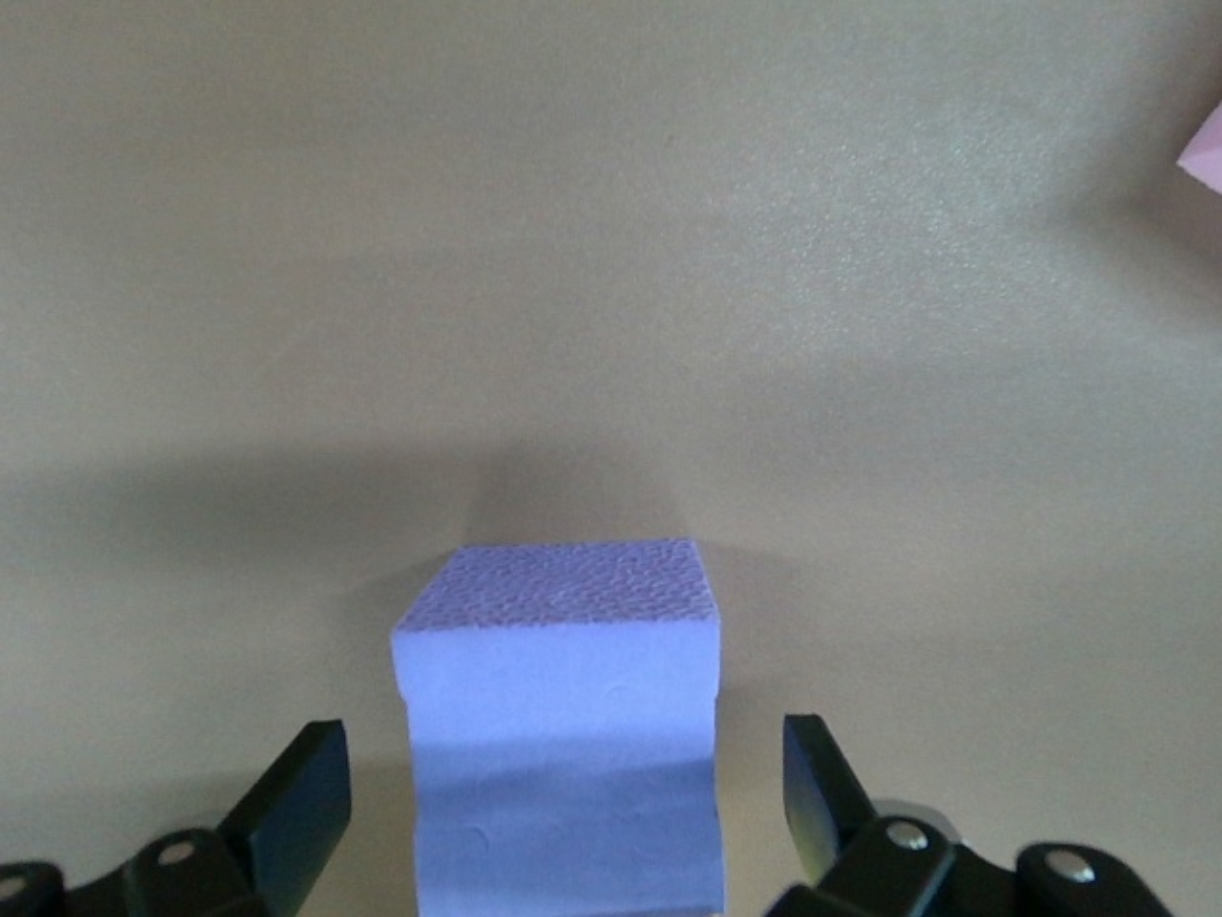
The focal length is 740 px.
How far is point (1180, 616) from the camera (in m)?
0.191
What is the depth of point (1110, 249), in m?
0.179
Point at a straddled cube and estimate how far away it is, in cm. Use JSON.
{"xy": [560, 726], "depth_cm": 13.2}
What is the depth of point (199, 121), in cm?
17.8
